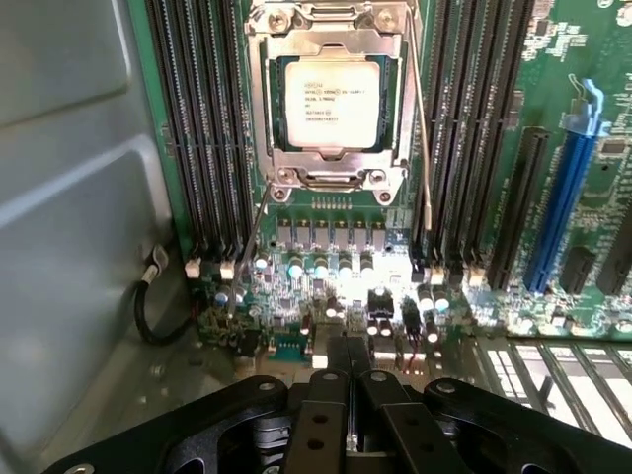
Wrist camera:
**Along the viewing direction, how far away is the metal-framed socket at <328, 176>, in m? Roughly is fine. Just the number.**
0.20

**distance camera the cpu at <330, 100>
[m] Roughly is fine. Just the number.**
0.18

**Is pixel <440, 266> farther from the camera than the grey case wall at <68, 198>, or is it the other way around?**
pixel <440, 266>

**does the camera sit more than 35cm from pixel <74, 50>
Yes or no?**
No.

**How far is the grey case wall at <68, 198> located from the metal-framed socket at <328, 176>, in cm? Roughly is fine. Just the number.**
11

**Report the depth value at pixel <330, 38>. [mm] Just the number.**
166

